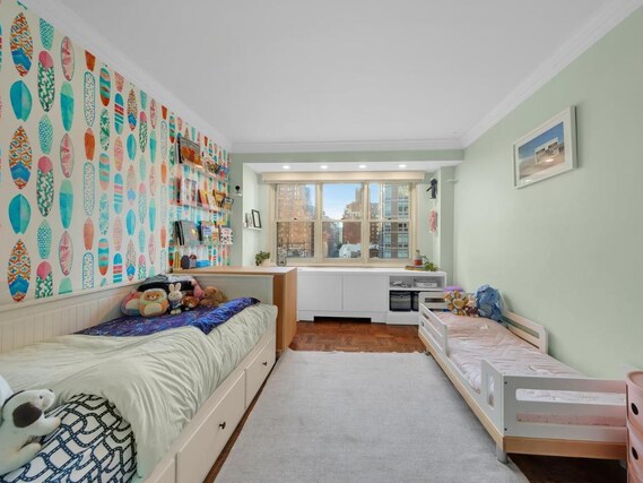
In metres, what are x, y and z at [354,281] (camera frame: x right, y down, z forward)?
(0.49, 0.57, 4.05)

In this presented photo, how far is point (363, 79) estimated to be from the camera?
2.30 m

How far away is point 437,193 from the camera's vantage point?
13.4 feet

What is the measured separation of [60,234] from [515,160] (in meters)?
3.43

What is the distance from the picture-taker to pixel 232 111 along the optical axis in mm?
2981

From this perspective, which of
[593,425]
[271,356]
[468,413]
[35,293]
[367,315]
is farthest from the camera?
[367,315]

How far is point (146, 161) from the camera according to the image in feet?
7.96

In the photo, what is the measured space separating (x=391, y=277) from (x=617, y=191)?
2.87 meters

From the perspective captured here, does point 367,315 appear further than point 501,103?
Yes

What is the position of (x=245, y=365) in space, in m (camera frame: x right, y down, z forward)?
(-0.50, 0.84, 1.92)

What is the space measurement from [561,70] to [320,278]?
130 inches

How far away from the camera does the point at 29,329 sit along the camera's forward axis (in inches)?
61.5

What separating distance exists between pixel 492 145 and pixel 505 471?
2.83 m

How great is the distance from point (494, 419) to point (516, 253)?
5.11 ft

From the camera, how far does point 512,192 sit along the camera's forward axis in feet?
8.33

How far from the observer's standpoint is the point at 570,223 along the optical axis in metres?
1.87

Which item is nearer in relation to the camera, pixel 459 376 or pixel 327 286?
pixel 459 376

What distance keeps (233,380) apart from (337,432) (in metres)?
0.71

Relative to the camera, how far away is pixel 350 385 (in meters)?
2.30

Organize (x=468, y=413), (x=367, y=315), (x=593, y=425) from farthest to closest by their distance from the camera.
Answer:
(x=367, y=315)
(x=468, y=413)
(x=593, y=425)

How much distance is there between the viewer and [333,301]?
409 centimetres

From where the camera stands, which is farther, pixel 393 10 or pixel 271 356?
pixel 271 356

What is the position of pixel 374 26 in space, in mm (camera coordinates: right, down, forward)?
(337, -1339, 1743)
